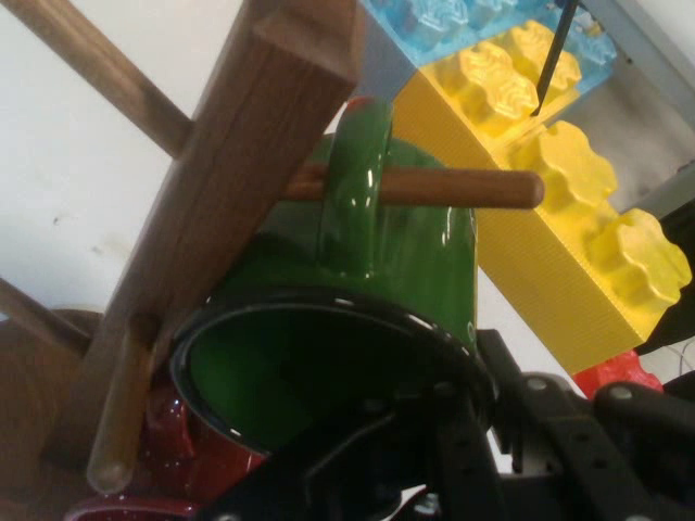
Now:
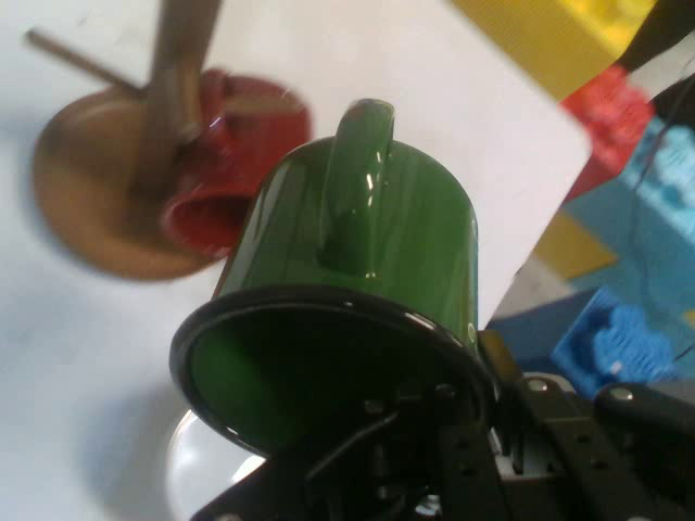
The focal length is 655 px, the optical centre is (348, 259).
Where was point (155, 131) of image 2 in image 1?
[93, 397]
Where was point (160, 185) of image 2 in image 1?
[88, 452]
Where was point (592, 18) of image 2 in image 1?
[618, 297]
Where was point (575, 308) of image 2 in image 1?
out of view
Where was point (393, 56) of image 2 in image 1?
hidden
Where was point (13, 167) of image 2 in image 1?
out of view
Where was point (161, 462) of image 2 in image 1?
out of view
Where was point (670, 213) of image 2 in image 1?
out of view
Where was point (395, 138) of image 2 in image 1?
hidden
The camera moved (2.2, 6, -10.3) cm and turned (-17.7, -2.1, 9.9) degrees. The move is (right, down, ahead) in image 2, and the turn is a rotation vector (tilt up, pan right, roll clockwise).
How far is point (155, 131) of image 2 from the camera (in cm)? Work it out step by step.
Match in image 1: (93, 397)
Lens distortion: small
Without the rotation = (93, 397) rotated by (17.7, 2.1, -9.9) degrees = (136, 231)
Parallax in y = 231 − 131 = 100 px
Pixels from centre = 231 − 259 = -28 px
Depth = (focal length × move down − pixels from centre × move ahead) ÷ parallax = (655 × 6 − (-28) × (-10.3)) ÷ 100 = (3930 − 288.4) ÷ 100 = 3641.6 ÷ 100 = 36.4 cm
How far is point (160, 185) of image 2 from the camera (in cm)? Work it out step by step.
Match in image 1: (88, 452)
Lens distortion: small
Without the rotation = (88, 452) rotated by (17.7, 2.1, -9.9) degrees = (145, 281)
Parallax in y = 281 − 185 = 96 px
Pixels from centre = 281 − 259 = 22 px
Depth = (focal length × move down − pixels from centre × move ahead) ÷ parallax = (655 × 6 − 22 × (-10.3)) ÷ 96 = (3930 − (-226.6)) ÷ 96 = 4156.6 ÷ 96 = 43.3 cm
